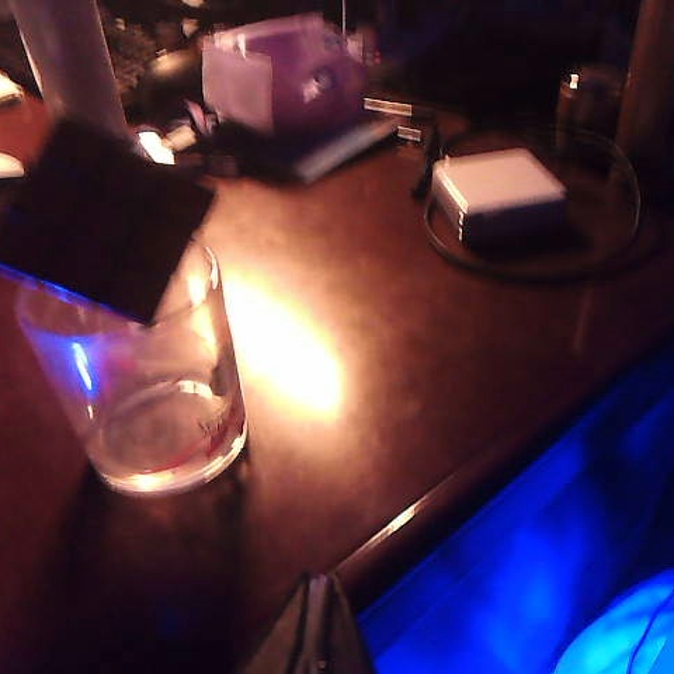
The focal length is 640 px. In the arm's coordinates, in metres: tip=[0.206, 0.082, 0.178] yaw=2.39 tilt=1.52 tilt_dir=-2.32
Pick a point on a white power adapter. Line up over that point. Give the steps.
White power adapter: at (499, 197)
Where the gripper would land: below the image
Error right in the image ≈ 0.082 m
Error up in the image ≈ 0.367 m
Image right, in the arm's axes = (cos(yaw), sin(yaw)) = (cos(2.39), sin(2.39)) = (-0.731, 0.683)
Image up, in the arm's axes = (-sin(yaw), cos(yaw)) = (-0.683, -0.731)
Move = error right × image right + error up × image up = 0.082 × (-0.731, 0.683) + 0.367 × (-0.683, -0.731) = (-0.311, -0.212) m
Target = tip + move = (0.206, 0.082) + (-0.311, -0.212) = (-0.105, -0.130) m
Length of the move = √((-0.311)² + (-0.212)²) = 0.376 m
Lined up to begin with (within 0.02 m)? 0.376 ≥ 0.02, so no
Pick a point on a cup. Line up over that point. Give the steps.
Cup: at (149, 393)
Where the gripper would land: below the image
Error right in the image ≈ -0.087 m
Error up in the image ≈ 0.135 m
Image right, in the arm's axes = (cos(yaw), sin(yaw)) = (cos(2.39), sin(2.39)) = (-0.731, 0.683)
Image up, in the arm's axes = (-sin(yaw), cos(yaw)) = (-0.683, -0.731)
Move = error right × image right + error up × image up = -0.087 × (-0.731, 0.683) + 0.135 × (-0.683, -0.731) = (-0.029, -0.158) m
Target = tip + move = (0.206, 0.082) + (-0.029, -0.158) = (0.177, -0.076) m
Length of the move = √((-0.029)² + (-0.158)²) = 0.161 m
Lined up to begin with (within 0.02 m)? 0.161 ≥ 0.02, so no
